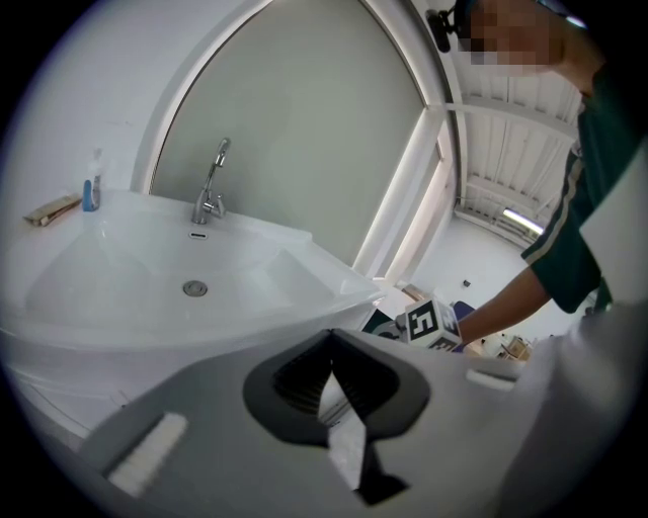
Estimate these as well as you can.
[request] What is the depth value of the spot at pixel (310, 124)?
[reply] 24.5 inches
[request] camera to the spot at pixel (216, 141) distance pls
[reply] 17.1 inches
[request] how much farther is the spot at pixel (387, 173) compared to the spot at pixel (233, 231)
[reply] 27.7 inches
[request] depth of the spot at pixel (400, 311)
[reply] 45.1 inches
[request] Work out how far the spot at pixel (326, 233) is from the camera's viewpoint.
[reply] 42.1 inches
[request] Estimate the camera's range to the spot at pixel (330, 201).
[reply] 37.5 inches
